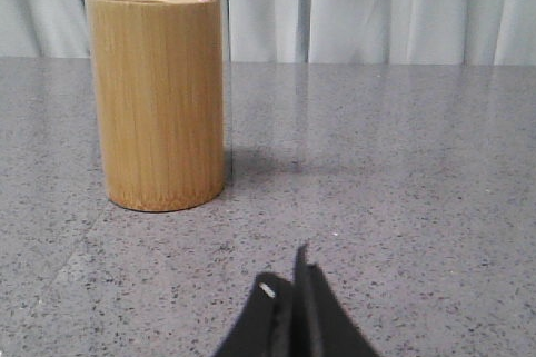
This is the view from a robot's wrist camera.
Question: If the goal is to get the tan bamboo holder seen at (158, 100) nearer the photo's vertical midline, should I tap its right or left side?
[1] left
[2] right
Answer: [1] left

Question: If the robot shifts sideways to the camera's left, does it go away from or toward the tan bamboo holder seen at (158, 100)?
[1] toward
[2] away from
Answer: [1] toward

